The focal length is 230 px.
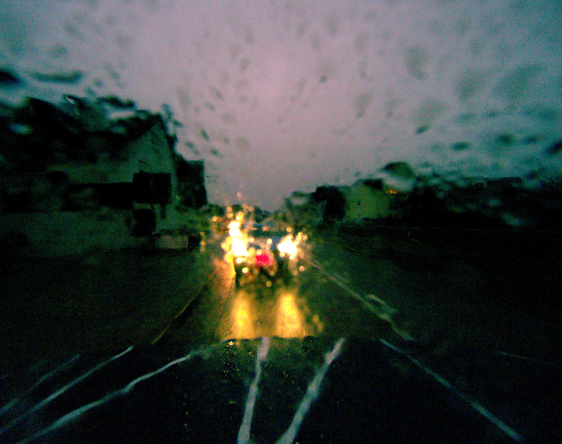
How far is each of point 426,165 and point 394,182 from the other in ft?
22.4

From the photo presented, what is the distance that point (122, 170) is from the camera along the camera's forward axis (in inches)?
536

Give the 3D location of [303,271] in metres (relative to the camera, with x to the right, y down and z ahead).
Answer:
(0.75, 1.64, 7.56)

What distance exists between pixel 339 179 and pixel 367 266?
57.3 m

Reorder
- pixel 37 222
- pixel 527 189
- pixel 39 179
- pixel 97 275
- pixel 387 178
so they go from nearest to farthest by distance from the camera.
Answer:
pixel 97 275 < pixel 37 222 < pixel 39 179 < pixel 387 178 < pixel 527 189

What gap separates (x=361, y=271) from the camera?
7408 mm

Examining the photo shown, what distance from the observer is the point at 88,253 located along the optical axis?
34.3 ft

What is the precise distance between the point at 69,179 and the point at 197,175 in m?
20.9

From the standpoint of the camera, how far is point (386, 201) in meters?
40.8

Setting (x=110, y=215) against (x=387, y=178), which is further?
(x=387, y=178)

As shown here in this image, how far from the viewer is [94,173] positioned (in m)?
13.3

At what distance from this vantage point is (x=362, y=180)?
44559 mm

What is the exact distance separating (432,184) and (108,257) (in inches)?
1584

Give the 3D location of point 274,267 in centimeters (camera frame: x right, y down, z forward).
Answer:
(-18, 127, 631)

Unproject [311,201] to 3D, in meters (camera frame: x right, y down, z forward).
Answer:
(9.41, -6.19, 71.28)

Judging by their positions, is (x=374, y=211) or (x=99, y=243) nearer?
(x=99, y=243)

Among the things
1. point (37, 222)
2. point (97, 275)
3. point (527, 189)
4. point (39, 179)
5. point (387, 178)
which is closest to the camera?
point (97, 275)

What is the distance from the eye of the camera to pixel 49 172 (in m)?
12.9

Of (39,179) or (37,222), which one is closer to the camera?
(37,222)

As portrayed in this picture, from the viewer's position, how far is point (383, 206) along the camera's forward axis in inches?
1632

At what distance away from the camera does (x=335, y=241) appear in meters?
16.4

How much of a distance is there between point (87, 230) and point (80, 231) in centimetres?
31

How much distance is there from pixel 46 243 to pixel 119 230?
10.9ft
